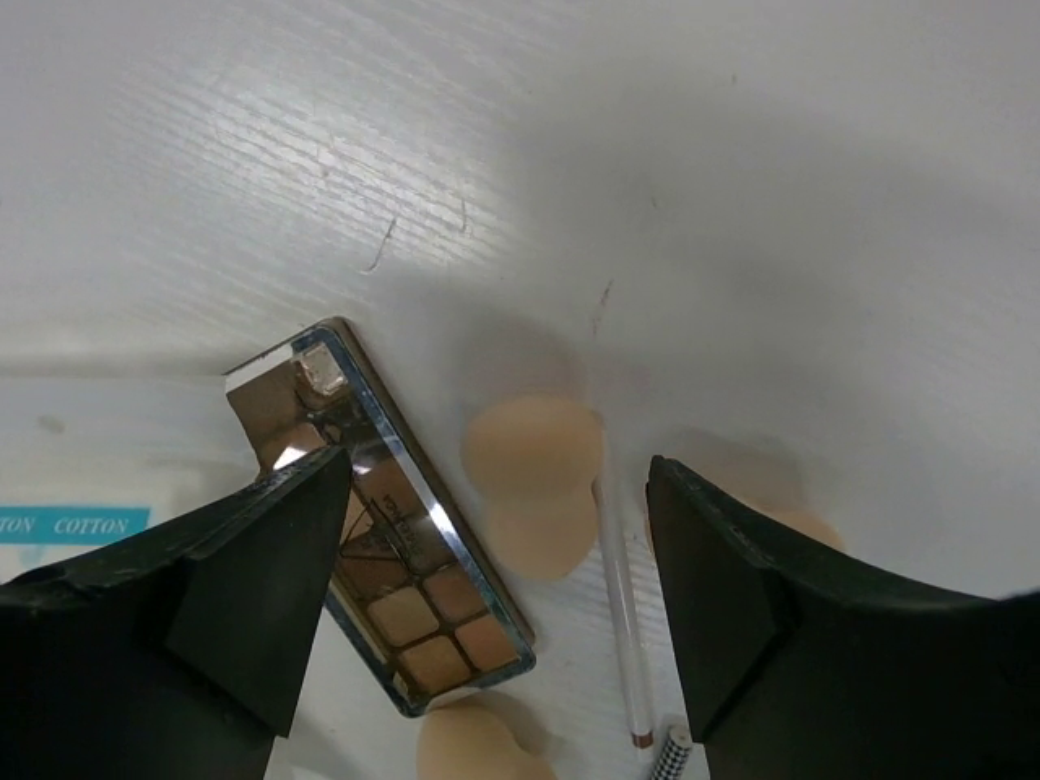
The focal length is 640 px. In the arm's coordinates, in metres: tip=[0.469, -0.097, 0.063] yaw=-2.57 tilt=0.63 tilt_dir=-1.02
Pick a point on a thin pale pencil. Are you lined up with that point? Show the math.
Thin pale pencil: pixel (618, 603)
Spot straight below the gripper: (496, 438)
Offset right in the image ≈ 0.040 m
Offset up in the image ≈ -0.067 m
Image right, in the arm's axes = (cos(yaw), sin(yaw)) = (cos(-2.57), sin(-2.57)) = (-0.841, -0.541)
Image up, in the arm's axes = (-sin(yaw), cos(yaw)) = (0.541, -0.841)
Move = offset right × image right + offset up × image up = 0.040 × (-0.841, -0.541) + (-0.067) × (0.541, -0.841) = (-0.070, 0.035) m
Goal = tip + move = (0.469, -0.097) + (-0.070, 0.035) = (0.399, -0.062) m
Distance to move = √((-0.070)² + 0.035²) = 0.078 m
Lined up (within 0.02 m)? 0.078 ≥ 0.02, so no
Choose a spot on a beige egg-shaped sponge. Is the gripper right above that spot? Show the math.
Beige egg-shaped sponge: pixel (528, 489)
Spot straight below the gripper: (496, 438)
Offset right in the image ≈ 0.009 m
Offset up in the image ≈ -0.014 m
Image right, in the arm's axes = (cos(yaw), sin(yaw)) = (cos(-2.57), sin(-2.57)) = (-0.841, -0.541)
Image up, in the arm's axes = (-sin(yaw), cos(yaw)) = (0.541, -0.841)
Move = offset right × image right + offset up × image up = 0.009 × (-0.841, -0.541) + (-0.014) × (0.541, -0.841) = (-0.015, 0.007) m
Goal = tip + move = (0.469, -0.097) + (-0.015, 0.007) = (0.454, -0.090) m
Distance to move = √((-0.015)² + 0.007²) = 0.017 m
Lined up (within 0.02 m)? 0.017 < 0.02, so yes
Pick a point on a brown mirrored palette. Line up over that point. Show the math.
Brown mirrored palette: pixel (382, 520)
Spot straight below the gripper: (496, 438)
Offset right in the image ≈ -0.037 m
Offset up in the image ≈ -0.036 m
Image right, in the arm's axes = (cos(yaw), sin(yaw)) = (cos(-2.57), sin(-2.57)) = (-0.841, -0.541)
Image up, in the arm's axes = (-sin(yaw), cos(yaw)) = (0.541, -0.841)
Move = offset right × image right + offset up × image up = -0.037 × (-0.841, -0.541) + (-0.036) × (0.541, -0.841) = (0.012, 0.050) m
Goal = tip + move = (0.469, -0.097) + (0.012, 0.050) = (0.481, -0.047) m
Distance to move = √(0.012² + 0.050²) = 0.051 m
Already lined up (within 0.02 m)? 0.051 ≥ 0.02, so no
